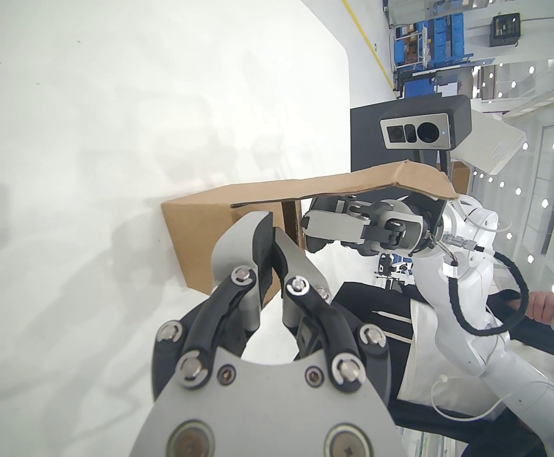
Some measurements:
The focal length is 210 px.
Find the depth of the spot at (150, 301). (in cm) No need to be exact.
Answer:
Roughly 16 centimeters.
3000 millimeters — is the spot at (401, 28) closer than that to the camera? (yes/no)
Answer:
No
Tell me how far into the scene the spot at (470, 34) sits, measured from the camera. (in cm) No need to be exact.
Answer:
About 450 centimeters from the camera.
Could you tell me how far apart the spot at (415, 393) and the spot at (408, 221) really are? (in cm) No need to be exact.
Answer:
It's about 64 centimeters.
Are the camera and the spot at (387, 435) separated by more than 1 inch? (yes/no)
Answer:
Yes
